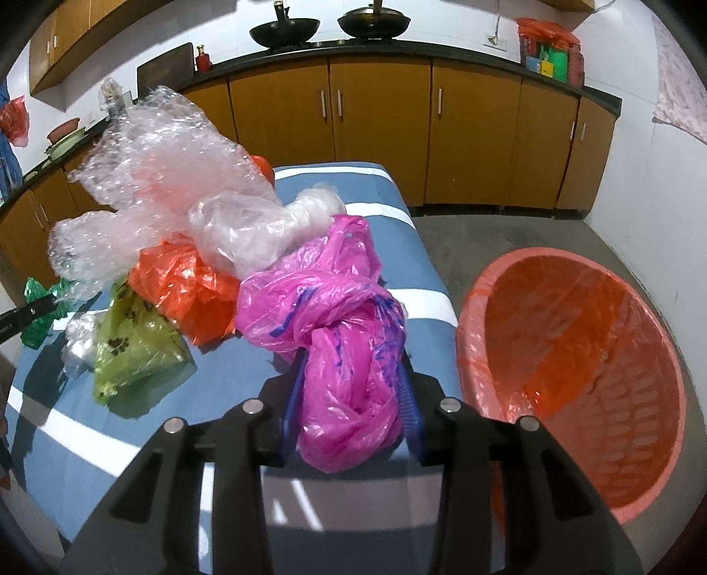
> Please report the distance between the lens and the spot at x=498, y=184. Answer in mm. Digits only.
1063
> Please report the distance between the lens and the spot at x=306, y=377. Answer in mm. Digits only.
96
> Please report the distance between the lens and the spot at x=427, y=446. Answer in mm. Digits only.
62
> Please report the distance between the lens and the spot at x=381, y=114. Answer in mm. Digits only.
855
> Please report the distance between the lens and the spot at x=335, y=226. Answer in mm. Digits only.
150
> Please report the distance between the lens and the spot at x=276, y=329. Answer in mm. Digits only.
113
